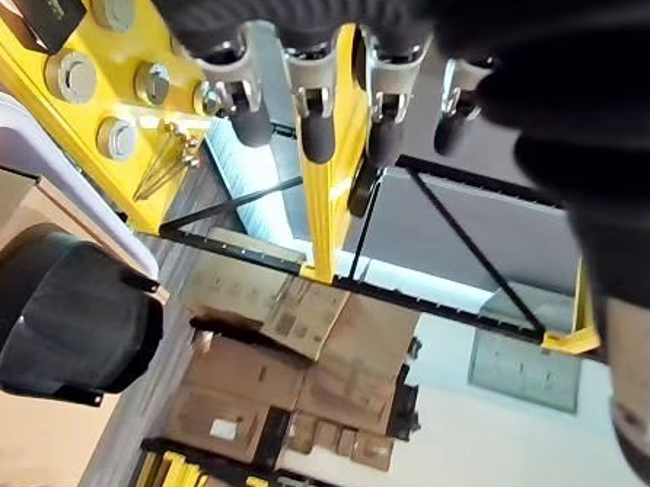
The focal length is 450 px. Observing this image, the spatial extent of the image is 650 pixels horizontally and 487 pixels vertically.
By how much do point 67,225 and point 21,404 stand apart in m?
0.168

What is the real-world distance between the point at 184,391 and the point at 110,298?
1.704 m

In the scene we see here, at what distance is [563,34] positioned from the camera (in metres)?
0.055

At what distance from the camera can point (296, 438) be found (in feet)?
6.500

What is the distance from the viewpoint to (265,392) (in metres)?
1.970

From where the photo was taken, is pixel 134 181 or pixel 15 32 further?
pixel 134 181

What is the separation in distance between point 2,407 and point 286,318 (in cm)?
130.5

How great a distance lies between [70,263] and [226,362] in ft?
5.677

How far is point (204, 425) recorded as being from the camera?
6.380 ft

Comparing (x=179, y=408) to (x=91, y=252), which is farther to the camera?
(x=179, y=408)

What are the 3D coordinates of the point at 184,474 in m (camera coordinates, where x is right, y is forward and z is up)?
(-0.560, 1.794, -0.924)

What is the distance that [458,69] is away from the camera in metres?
0.146

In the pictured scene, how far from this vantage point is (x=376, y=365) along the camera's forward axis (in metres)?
1.666

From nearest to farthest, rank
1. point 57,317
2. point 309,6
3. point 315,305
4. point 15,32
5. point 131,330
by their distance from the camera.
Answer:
point 309,6 → point 57,317 → point 131,330 → point 15,32 → point 315,305

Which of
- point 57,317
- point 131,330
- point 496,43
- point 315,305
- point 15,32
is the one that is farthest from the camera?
point 315,305

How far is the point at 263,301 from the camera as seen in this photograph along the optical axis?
1.721 m

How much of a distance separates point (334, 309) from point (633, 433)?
1626 mm

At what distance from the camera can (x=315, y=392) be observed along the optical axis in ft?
6.466

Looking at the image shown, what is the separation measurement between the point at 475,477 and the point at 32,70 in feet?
7.404

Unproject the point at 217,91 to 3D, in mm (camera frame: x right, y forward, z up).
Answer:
(-33, 141, 46)

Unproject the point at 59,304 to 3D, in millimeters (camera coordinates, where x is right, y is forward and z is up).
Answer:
(-228, 395, -53)

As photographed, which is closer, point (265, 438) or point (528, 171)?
point (528, 171)

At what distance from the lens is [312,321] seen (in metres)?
1.676
